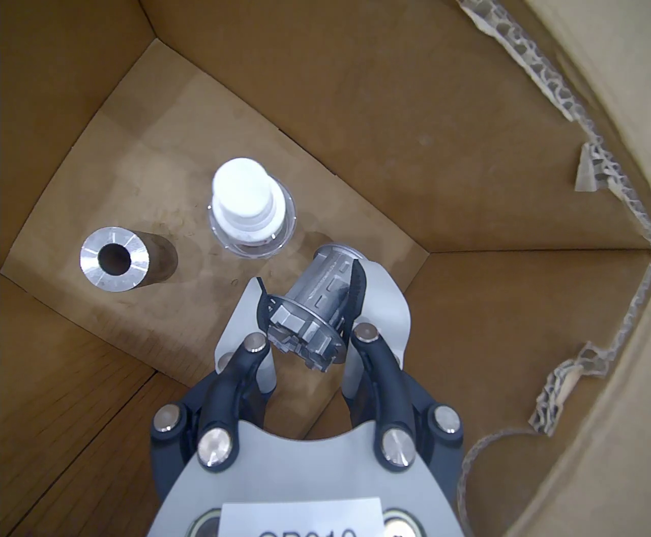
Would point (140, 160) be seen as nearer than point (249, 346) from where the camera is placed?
No

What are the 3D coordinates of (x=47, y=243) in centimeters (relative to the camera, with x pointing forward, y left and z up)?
(18.4, 20.9, 2.2)

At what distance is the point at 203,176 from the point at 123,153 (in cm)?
6.2

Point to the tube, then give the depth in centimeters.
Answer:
(114, 259), 15.2 centimeters

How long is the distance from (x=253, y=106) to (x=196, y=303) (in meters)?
0.17

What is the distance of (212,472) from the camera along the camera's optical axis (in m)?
0.06

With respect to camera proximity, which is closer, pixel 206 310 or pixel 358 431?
pixel 358 431

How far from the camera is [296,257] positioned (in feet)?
0.73

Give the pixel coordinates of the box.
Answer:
(356,100)

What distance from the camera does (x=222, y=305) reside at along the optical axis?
0.701 ft

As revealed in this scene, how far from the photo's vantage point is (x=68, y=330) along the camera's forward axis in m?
0.18

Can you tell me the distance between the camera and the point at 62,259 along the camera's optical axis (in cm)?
18.7

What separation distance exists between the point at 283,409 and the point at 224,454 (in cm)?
18.3

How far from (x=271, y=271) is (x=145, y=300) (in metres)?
0.10

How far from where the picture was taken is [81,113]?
0.562 ft

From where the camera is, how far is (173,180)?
19.9cm

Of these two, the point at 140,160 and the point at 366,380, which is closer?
the point at 366,380

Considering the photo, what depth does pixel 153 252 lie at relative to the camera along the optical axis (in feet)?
0.51

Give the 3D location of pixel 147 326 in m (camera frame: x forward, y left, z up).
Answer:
(0.203, 0.138, -0.046)
